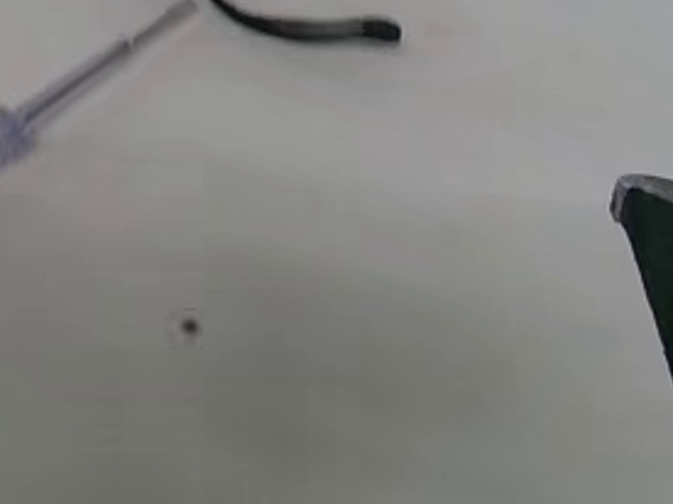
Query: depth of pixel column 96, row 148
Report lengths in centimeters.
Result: 22.6 centimeters
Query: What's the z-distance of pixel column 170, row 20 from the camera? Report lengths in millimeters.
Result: 257 millimeters
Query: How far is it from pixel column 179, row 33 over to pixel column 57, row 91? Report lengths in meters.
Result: 0.038 meters
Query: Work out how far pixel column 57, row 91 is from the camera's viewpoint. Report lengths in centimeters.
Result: 23.8 centimeters
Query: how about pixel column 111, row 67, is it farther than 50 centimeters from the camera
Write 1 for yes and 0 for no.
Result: 0
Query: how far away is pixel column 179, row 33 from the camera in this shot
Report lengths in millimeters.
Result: 255 millimeters
